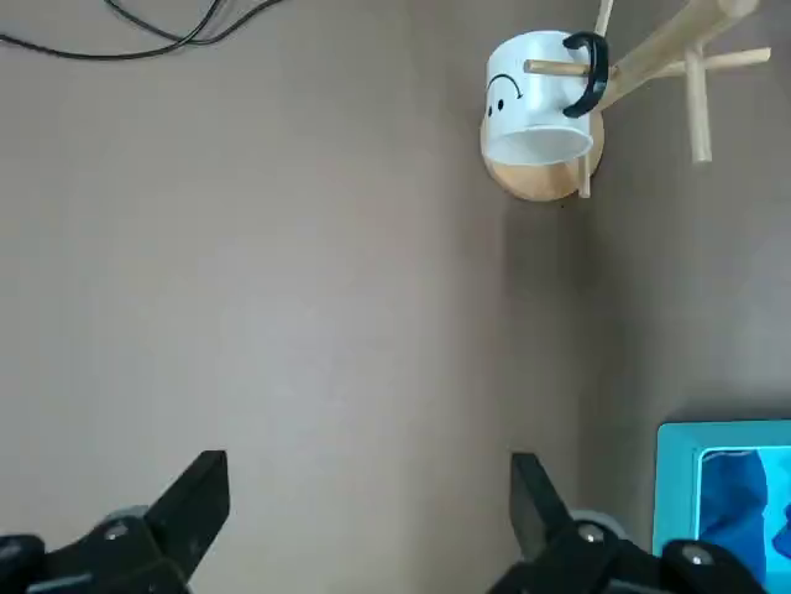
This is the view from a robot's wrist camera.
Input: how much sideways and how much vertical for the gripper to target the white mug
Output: 11.5 centimetres right; 17.0 centimetres up
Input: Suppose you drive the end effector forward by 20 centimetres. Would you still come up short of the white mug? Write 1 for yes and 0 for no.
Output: 1
